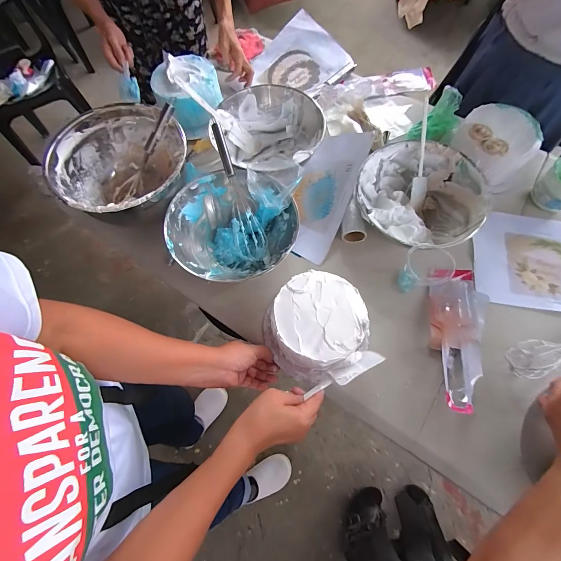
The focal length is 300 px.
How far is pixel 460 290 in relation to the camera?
58.8 centimetres

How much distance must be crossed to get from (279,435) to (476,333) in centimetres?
38.2

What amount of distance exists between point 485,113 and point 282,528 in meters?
1.44

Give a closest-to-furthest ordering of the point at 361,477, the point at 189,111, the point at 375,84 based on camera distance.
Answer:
the point at 189,111 → the point at 375,84 → the point at 361,477

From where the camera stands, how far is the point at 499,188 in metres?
0.70

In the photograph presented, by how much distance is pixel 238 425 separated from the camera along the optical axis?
40.7 cm

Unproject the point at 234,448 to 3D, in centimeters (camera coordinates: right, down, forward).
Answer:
(-6.1, 22.0, 39.6)

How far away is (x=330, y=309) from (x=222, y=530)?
3.575 feet

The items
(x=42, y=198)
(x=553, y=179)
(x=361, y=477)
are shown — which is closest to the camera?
(x=553, y=179)

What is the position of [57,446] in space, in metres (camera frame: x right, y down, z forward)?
(-0.177, 0.132, 0.241)

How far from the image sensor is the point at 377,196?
0.68 meters

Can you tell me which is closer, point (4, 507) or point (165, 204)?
point (4, 507)

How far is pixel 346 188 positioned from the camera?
0.65 metres

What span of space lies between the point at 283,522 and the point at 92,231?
5.325 ft

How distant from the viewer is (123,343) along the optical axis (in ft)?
1.29

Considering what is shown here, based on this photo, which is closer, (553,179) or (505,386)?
(505,386)

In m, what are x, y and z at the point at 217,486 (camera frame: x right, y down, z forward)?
(-0.078, 0.253, 0.373)

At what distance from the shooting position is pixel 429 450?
49.1cm

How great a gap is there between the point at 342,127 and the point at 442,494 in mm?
1290

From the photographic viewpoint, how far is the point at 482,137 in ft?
2.10

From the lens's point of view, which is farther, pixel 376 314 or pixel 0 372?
pixel 376 314

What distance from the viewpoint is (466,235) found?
1.825ft

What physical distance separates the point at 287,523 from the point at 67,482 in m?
1.18
